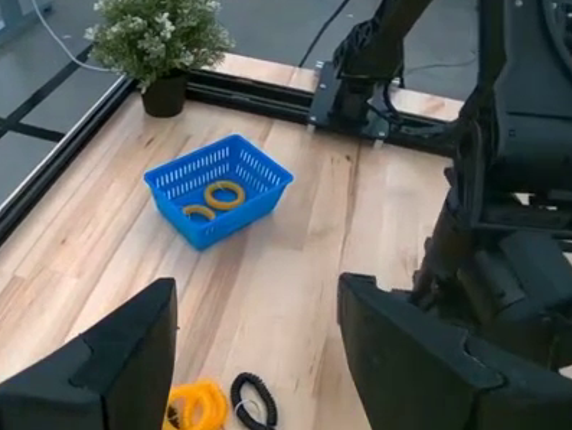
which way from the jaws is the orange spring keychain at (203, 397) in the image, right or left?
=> left
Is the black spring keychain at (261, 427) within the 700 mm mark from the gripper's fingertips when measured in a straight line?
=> yes
